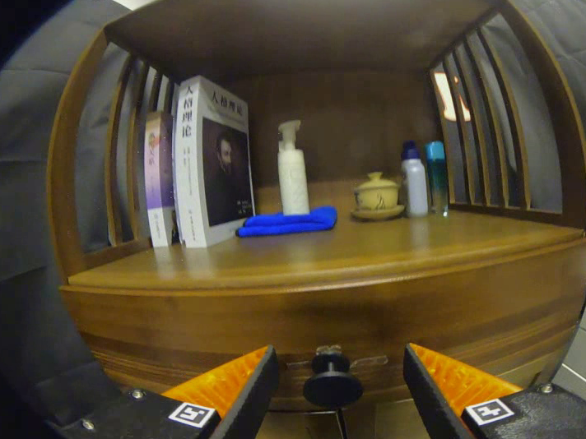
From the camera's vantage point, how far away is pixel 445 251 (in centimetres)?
18.4

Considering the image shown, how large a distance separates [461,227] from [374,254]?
0.15 meters

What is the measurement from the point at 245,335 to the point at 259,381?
6.6cm

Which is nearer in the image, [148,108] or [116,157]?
[116,157]

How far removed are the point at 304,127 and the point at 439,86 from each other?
305 mm

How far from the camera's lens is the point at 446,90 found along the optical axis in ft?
1.39

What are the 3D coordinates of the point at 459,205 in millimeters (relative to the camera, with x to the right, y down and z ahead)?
(308, -34, 434)

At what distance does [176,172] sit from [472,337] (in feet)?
1.26

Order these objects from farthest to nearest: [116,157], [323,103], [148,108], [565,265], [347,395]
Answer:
[323,103] > [148,108] > [116,157] > [565,265] > [347,395]

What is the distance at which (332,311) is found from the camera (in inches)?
6.52

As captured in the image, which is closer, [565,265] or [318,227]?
[565,265]

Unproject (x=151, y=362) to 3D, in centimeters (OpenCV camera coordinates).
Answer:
(-13.5, 14.1, 18.6)

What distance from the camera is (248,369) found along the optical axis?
0.12 meters

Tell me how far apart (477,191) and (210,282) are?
439mm

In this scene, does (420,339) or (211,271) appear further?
(211,271)

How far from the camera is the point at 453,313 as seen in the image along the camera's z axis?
6.18 inches

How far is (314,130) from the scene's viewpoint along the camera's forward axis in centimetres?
52.0

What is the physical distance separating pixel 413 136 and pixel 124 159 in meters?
0.54

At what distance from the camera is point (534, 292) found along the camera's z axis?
5.80 inches

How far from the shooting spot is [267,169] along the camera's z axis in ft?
1.74

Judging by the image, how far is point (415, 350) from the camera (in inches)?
4.86

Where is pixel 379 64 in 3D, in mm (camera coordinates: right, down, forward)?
(166, -388, 466)

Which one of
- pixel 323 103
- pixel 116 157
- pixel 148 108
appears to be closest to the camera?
pixel 116 157
